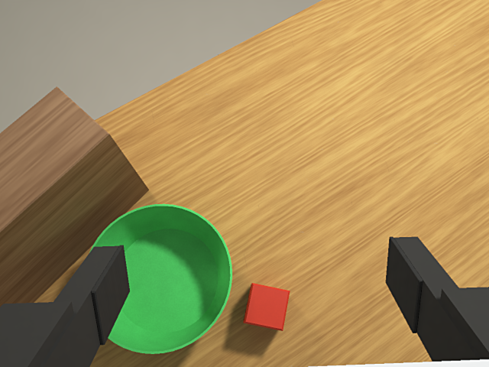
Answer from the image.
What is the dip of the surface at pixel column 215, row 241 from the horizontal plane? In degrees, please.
75 deg.

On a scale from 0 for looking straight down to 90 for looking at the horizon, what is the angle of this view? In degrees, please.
17 deg.

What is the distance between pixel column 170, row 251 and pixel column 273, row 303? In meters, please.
0.097 m.

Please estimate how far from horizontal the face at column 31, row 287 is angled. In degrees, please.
90 deg.

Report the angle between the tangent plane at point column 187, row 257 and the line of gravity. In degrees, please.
90 deg.

